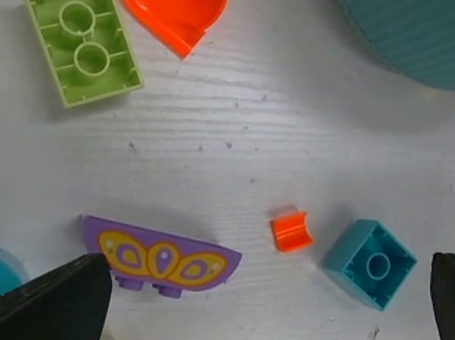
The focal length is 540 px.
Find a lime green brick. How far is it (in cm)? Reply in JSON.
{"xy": [72, 11], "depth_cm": 20.8}
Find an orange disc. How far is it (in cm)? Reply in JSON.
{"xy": [177, 13], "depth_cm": 23.4}
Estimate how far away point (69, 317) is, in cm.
12.6
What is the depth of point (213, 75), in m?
0.249
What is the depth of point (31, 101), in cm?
21.9
